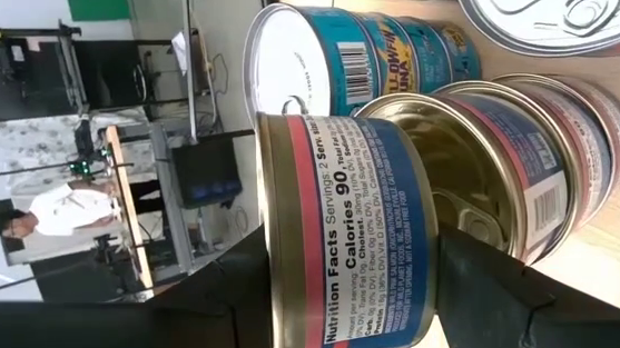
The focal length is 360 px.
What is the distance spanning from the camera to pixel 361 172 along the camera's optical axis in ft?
0.288

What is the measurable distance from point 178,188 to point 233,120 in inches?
28.11

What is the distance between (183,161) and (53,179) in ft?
5.321

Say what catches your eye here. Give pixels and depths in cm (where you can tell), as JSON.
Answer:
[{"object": "person", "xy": [53, 214]}, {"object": "blue-and-red labelled tin", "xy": [346, 240], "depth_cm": 8.2}]

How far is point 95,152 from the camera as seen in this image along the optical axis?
306.9 cm

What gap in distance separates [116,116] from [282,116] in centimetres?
364.4

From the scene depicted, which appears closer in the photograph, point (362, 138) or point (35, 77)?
point (362, 138)

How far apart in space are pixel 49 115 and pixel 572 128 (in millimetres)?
3227

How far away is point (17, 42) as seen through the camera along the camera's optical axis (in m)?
2.433

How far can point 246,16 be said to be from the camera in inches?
98.69

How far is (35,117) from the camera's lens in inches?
100.90

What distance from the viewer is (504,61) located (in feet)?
0.706

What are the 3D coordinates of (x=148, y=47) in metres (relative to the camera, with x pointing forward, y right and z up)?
(3.668, -1.632, 1.283)

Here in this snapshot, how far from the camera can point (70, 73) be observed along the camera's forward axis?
267.6cm

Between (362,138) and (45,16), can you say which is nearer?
(362,138)

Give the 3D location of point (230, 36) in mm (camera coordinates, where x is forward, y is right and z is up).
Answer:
(2764, -602, 1053)

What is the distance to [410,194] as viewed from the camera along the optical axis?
0.291ft

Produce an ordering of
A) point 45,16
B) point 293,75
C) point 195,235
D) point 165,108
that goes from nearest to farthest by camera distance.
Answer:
point 293,75 → point 195,235 → point 165,108 → point 45,16
